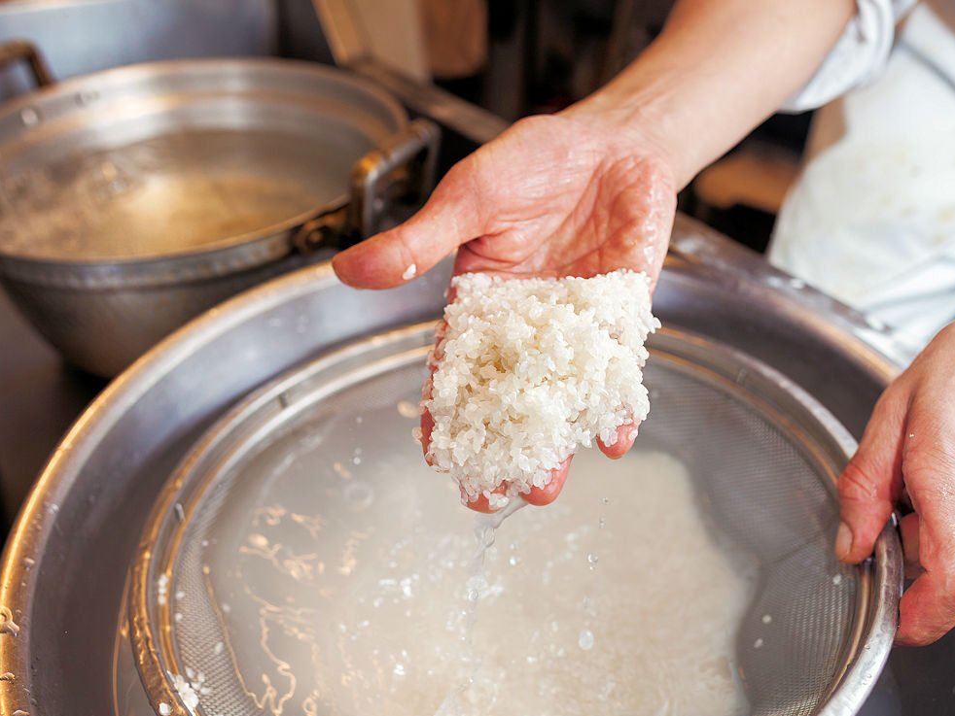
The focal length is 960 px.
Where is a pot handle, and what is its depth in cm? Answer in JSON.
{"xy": [393, 175], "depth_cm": 57.0}
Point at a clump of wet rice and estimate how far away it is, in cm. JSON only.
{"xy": [534, 375], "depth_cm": 40.3}
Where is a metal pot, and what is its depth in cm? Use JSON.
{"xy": [165, 188], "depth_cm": 71.8}
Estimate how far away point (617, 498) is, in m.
0.505
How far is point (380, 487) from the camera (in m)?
0.511
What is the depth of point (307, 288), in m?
0.538
